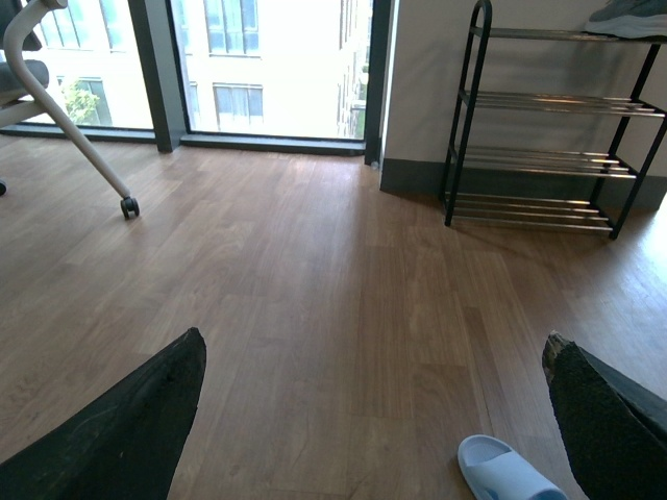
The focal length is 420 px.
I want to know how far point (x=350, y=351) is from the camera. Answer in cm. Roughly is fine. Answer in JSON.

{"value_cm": 77}

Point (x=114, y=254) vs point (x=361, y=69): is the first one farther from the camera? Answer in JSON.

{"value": false}

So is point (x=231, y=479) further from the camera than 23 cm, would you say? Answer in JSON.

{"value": true}

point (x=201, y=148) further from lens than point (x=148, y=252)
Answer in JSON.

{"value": true}

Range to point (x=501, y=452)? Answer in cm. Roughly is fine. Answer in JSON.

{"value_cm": 58}

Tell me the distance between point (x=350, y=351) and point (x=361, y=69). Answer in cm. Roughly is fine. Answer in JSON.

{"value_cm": 137}

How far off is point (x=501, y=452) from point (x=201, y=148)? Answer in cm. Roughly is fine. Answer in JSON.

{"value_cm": 166}

